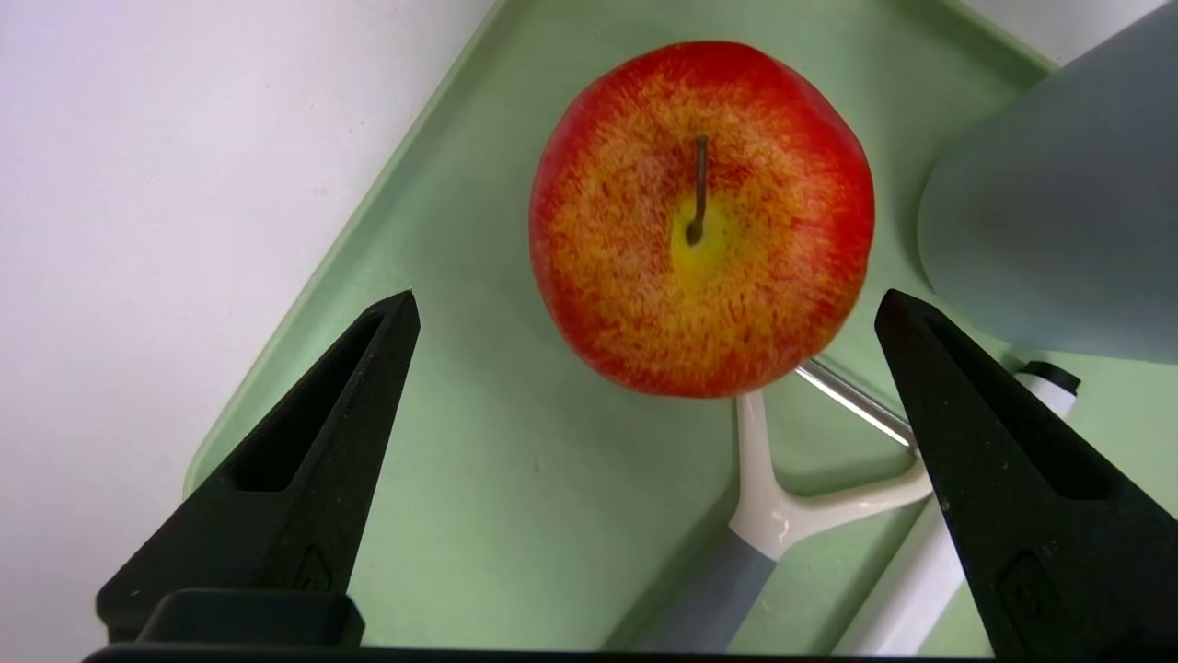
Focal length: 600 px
What's the range from the camera to the green tray? (Unit: centimeters) Answer in JSON.
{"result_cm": 19.0}

In this image, is the apple narrower than 9.4 centimetres? Answer in JSON.
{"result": true}

Say the depth of the apple. (Unit: centimeters) Answer in JSON.
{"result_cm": 11.8}

Distance from the apple located at (701, 215) to the green tray located at (554, 500)? (Unit: centimeters) Answer in JSON.
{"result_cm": 11.0}

